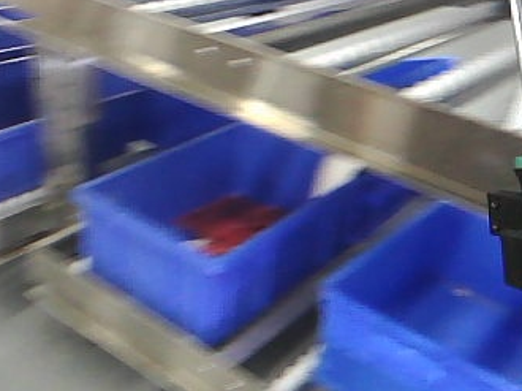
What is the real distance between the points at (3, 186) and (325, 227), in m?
0.728
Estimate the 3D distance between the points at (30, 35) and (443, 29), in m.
1.435
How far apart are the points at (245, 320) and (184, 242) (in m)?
0.165
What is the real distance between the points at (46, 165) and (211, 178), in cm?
36.1
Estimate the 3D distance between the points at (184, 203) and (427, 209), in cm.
54.5
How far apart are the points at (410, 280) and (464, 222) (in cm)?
18.6
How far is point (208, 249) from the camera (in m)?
1.278
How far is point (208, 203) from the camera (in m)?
1.624
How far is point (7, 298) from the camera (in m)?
1.881
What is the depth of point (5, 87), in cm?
194.5
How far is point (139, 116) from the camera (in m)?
1.878
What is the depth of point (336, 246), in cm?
144.4
